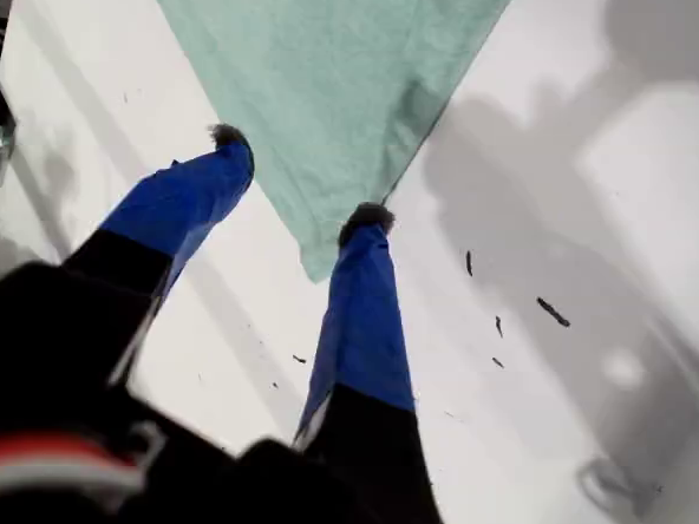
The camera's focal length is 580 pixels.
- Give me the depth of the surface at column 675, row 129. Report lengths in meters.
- 0.204 meters, roughly.
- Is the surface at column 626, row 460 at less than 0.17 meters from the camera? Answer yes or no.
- no
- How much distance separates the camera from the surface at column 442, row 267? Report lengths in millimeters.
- That's 272 millimeters.
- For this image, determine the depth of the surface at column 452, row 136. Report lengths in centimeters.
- That's 25.8 centimeters.
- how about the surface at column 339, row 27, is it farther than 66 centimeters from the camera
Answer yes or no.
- no
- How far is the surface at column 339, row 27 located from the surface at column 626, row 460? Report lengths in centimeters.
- 23.2 centimeters or so.
